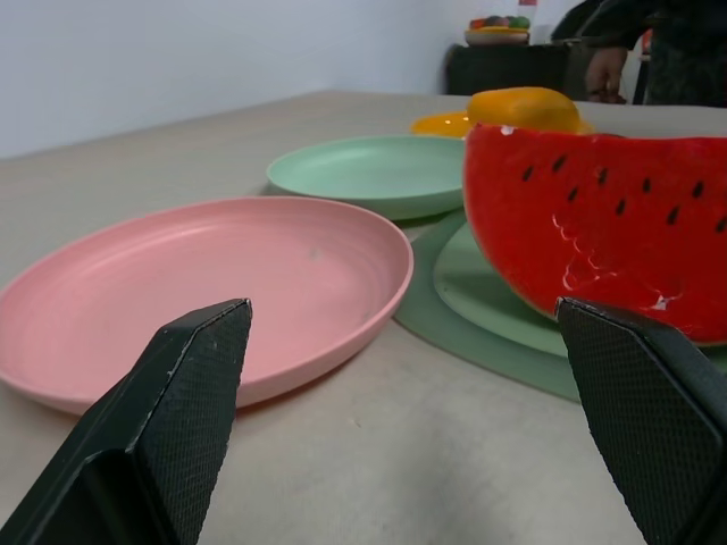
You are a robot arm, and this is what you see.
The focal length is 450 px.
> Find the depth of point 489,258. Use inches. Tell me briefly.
Close to 8.0 inches.
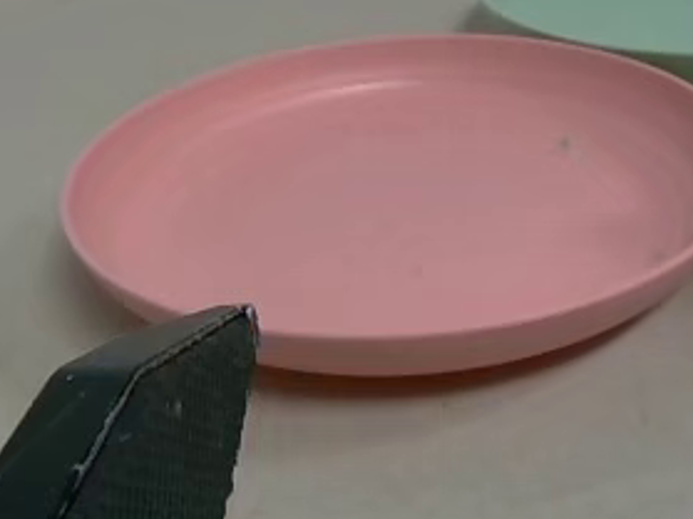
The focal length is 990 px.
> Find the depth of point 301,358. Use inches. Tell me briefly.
Close to 8.6 inches.
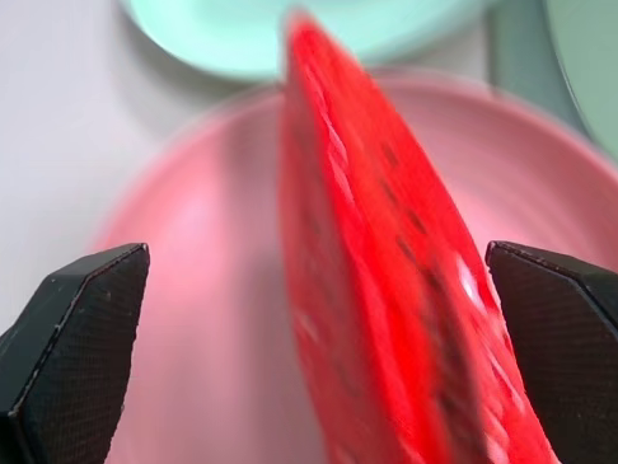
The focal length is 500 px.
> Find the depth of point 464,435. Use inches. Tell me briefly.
Close to 3.5 inches.
